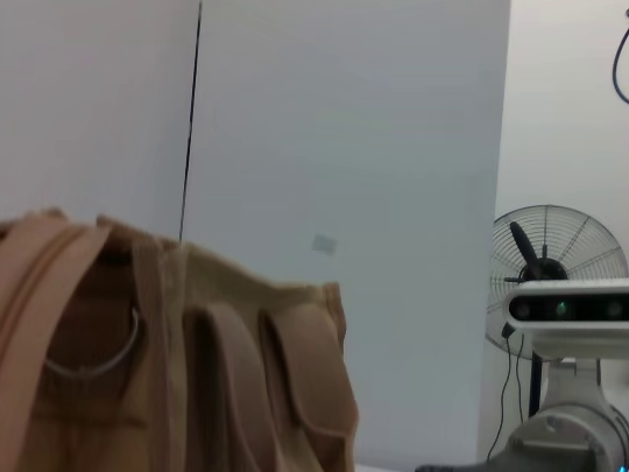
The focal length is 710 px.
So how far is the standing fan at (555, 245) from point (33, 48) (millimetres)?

Around 2342 millimetres.

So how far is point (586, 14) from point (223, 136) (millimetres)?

Around 2090 millimetres.

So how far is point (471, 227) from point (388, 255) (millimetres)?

Around 103 millimetres.

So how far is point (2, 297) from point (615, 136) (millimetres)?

Around 2648 millimetres.

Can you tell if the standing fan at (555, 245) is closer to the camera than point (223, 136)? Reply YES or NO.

NO

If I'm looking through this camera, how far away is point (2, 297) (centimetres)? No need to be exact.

Approximately 21 centimetres.

